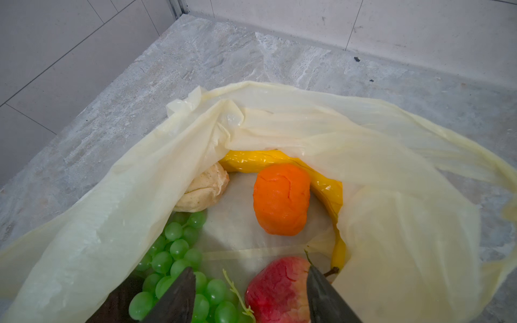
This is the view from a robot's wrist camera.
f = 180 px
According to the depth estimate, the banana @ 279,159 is 8 inches from the camera.
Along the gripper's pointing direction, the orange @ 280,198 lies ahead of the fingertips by 3 inches.
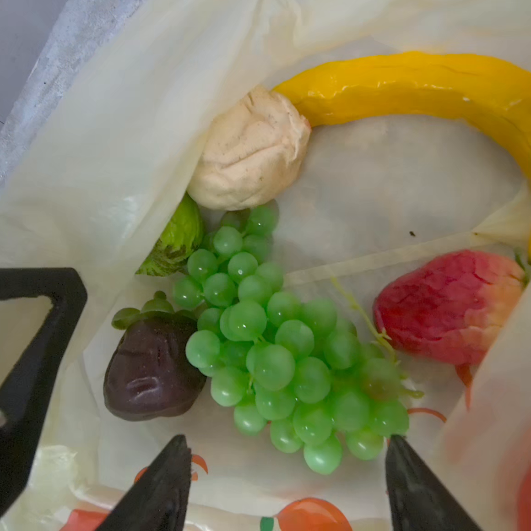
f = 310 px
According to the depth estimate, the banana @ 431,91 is 7 inches from the camera.
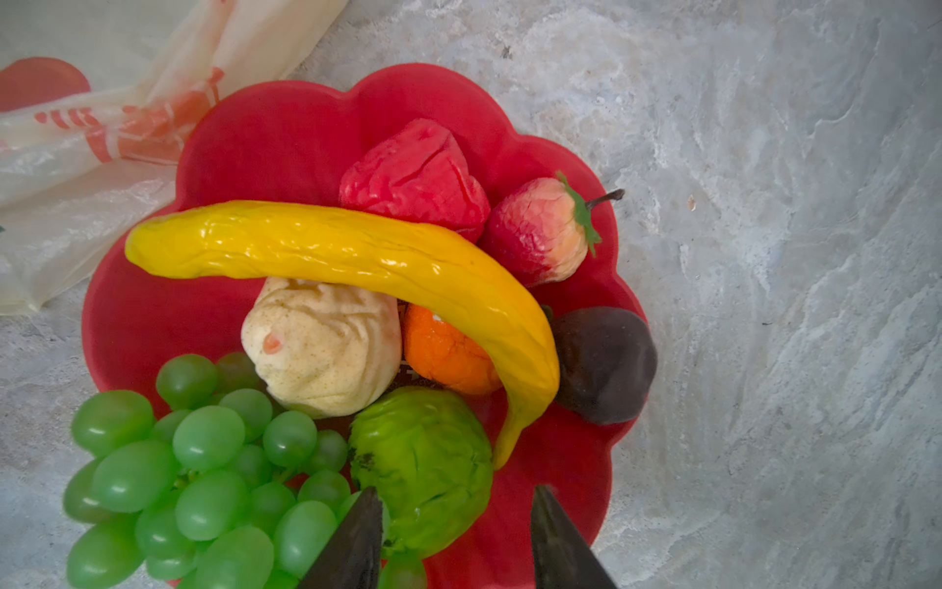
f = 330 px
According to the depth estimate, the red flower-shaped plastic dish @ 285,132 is 6 inches from the camera.
